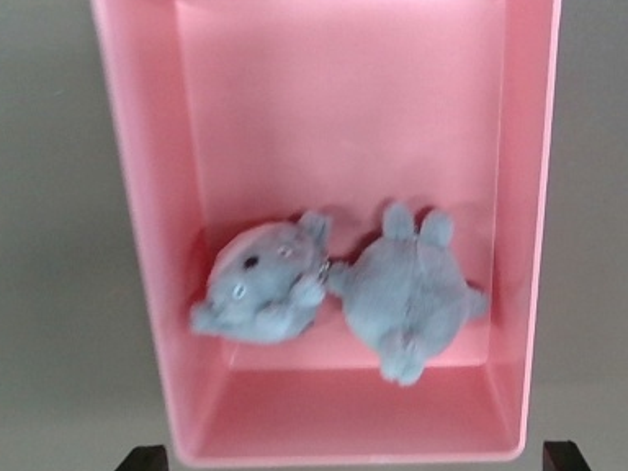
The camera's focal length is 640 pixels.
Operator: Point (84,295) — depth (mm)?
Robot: 529 mm
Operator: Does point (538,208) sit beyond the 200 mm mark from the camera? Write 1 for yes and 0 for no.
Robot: 1
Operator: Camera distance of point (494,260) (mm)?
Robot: 474 mm
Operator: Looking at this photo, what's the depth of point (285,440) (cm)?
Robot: 47.3 cm
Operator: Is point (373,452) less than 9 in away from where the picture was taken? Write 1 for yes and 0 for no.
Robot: 0
